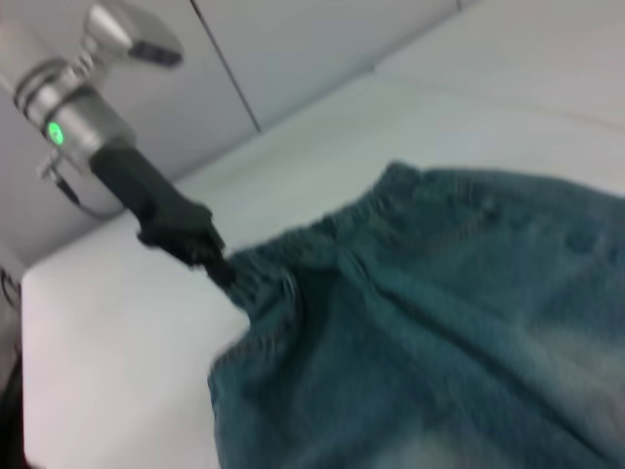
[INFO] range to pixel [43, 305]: 73.6 centimeters.
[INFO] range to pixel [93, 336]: 62.4 centimeters.
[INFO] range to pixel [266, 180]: 76.5 centimeters.
